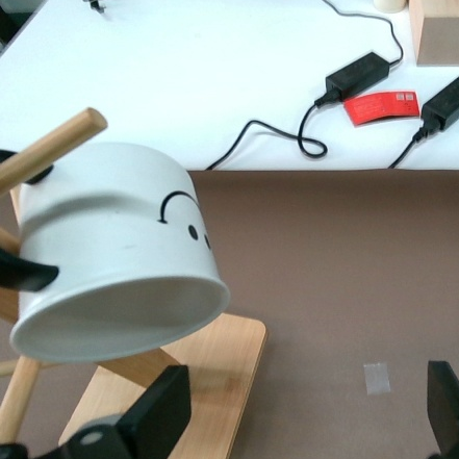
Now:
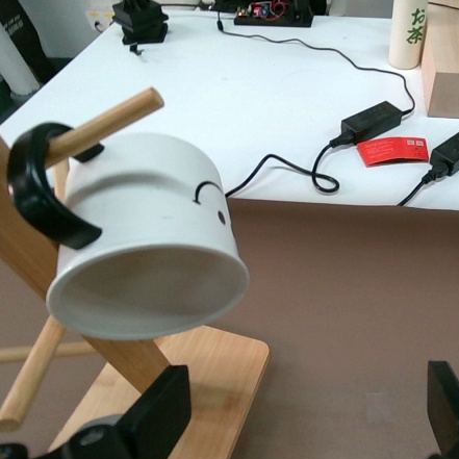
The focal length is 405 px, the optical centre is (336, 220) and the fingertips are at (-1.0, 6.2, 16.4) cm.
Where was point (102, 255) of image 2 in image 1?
[61, 300]
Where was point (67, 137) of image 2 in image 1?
[9, 165]
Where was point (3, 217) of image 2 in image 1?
out of view
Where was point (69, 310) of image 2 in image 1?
[41, 344]
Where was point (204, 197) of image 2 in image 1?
[171, 213]
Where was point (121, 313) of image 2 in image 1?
[101, 334]
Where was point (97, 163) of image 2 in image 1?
[48, 186]
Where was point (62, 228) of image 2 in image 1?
[11, 275]
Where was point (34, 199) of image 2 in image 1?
out of view
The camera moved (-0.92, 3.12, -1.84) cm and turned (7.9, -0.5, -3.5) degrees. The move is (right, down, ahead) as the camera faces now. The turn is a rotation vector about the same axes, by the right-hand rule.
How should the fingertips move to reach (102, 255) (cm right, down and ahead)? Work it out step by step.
Match in image 1: (61, 300)
Lens distortion: small
Without the rotation = (61, 300) rotated by (-7.9, 0.5, 3.5) degrees = (50, 342)
Disparity in y = 342 - 255 = 87 px
Pixels from centre = 342 - 220 = 122 px
Depth = (focal length * move down - pixels from centre * move ahead) / disparity = (405 * 3.12 - 122 * (-1.84)) / 87 = (1263.6 - (-224.48)) / 87 = 1488.08 / 87 = 17.1 cm
Right of the camera = (x - centre x) * depth / focal length = (102 - 336) * 17.1 / 405 = -9.9 cm
Down from the camera = (y - centre y) * depth / focal length = (255 - 220) * 17.1 / 405 = 1.5 cm
Offset = (right, down, depth) - fingertips = (-9.9, 1.5, 17.1) - (-1.0, 6.2, 16.4) = (-8.9, -4.7, 0.7) cm
Between the fingers? no
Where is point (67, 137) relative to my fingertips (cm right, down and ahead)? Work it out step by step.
Match in image 1: (9, 165)
Lens distortion: small
Without the rotation = (9, 165) rotated by (-7.9, 0.5, 3.5) degrees = (21, 202)
Disparity in y = 202 - 137 = 65 px
Pixels from centre = 202 - 220 = -18 px
Depth = (focal length * move down - pixels from centre * move ahead) / disparity = (405 * 3.12 - (-18) * (-1.84)) / 65 = (1263.6 - 33.12) / 65 = 1230.48 / 65 = 18.9 cm
Right of the camera = (x - centre x) * depth / focal length = (67 - 336) * 18.9 / 405 = -12.6 cm
Down from the camera = (y - centre y) * depth / focal length = (137 - 220) * 18.9 / 405 = -3.9 cm
Offset = (right, down, depth) - fingertips = (-12.6, -3.9, 18.9) - (-1.0, 6.2, 16.4) = (-11.6, -10.1, 2.5) cm
Between the fingers? no
